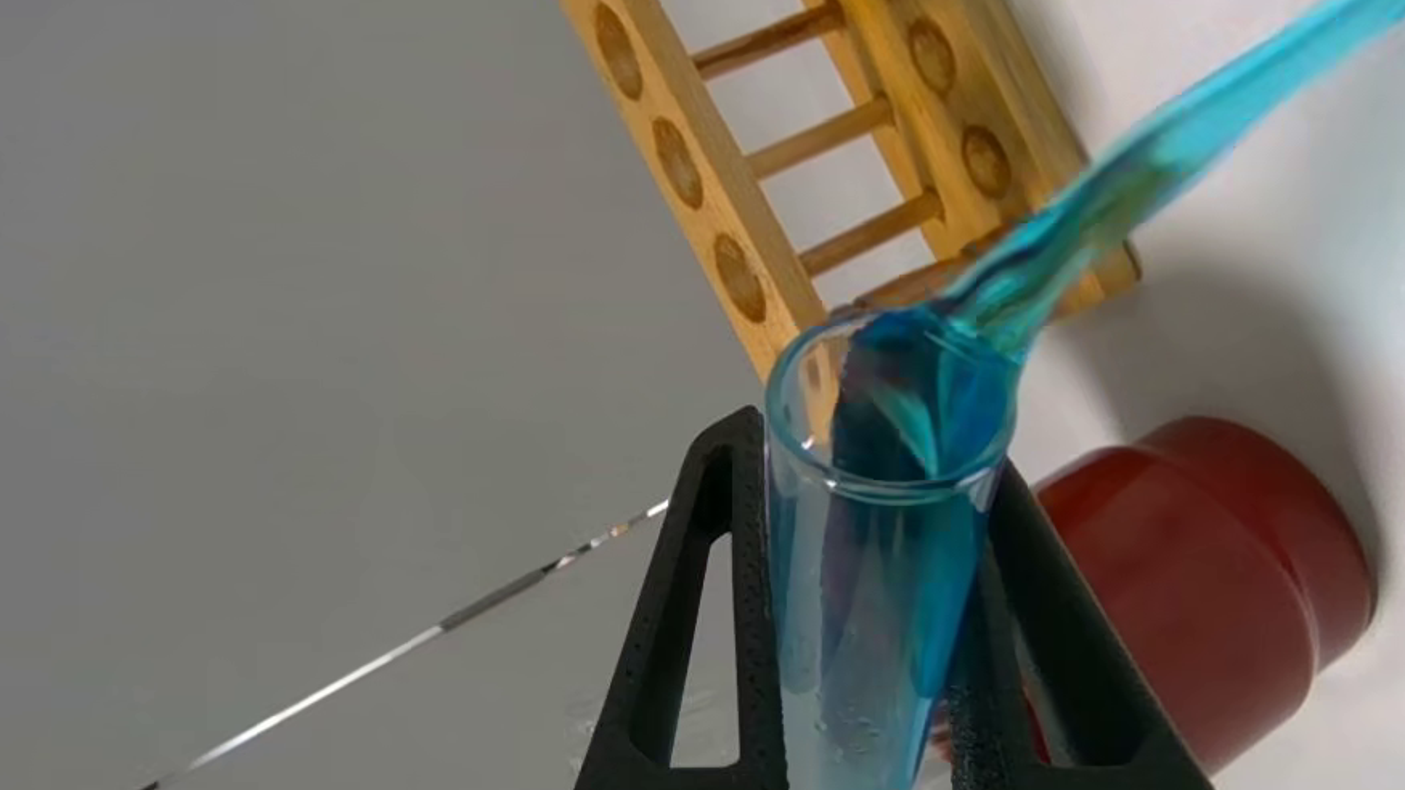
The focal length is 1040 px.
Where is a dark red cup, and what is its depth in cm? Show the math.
Position in the image: (1216, 551)
Edge pixels: (1146, 437), (1305, 695)
Apparent size = sqrt((1305 - 1146)^2 + (695 - 437)^2) = 303 px
Actual size: about 6.7 cm
Distance from the camera = focal length * actual size / apparent size = 1040 * 6.7 / 303 = 23.0 cm
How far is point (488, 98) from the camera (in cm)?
42.7
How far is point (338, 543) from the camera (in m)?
0.407
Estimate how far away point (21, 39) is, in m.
0.386
